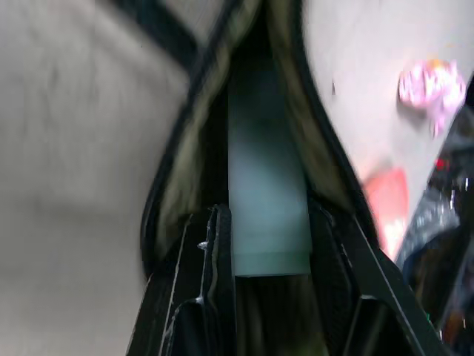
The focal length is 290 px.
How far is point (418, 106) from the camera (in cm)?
35.3
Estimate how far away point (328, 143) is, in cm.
8.2
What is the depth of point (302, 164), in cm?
9.2
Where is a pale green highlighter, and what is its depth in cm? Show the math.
Position in the image: (266, 214)
Edge pixels: (228, 169), (301, 163)
Span in the image = √((301 - 228)² + (169 - 163)²) = 73 px
Real span ≈ 2.3 cm
Depth = focal length × real span / span in the image = 290 × 2.3 / 73 = 9.1 cm
